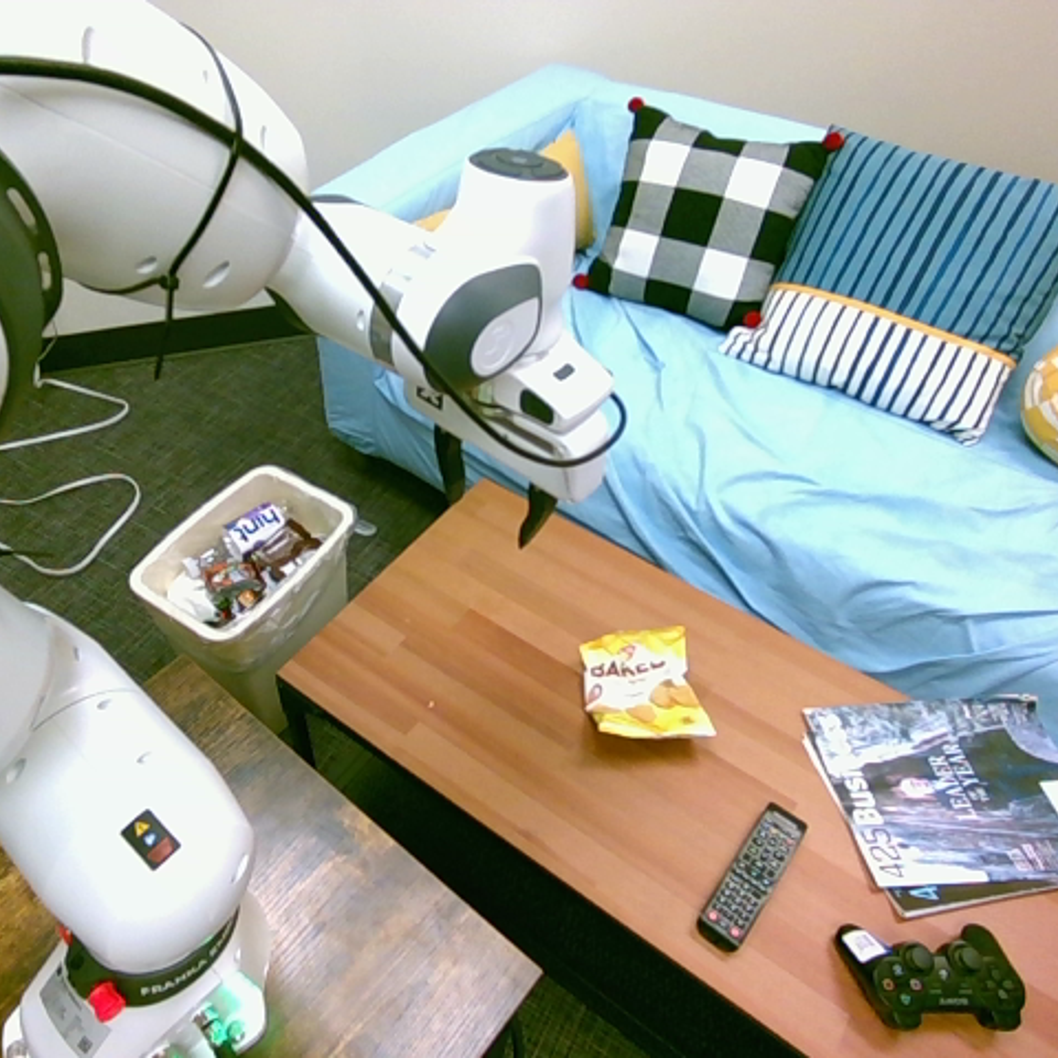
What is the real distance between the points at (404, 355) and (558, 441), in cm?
16.9
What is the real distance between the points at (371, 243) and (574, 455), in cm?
22.4
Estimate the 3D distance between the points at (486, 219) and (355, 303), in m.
0.100
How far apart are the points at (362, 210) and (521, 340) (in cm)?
14.3
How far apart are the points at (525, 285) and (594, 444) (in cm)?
16.3
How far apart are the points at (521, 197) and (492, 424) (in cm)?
21.0
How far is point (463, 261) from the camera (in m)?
0.546
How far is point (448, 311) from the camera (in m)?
0.538
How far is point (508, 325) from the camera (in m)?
0.566
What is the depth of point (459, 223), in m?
0.559
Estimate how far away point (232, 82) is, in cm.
34.8
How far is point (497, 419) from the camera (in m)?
0.720
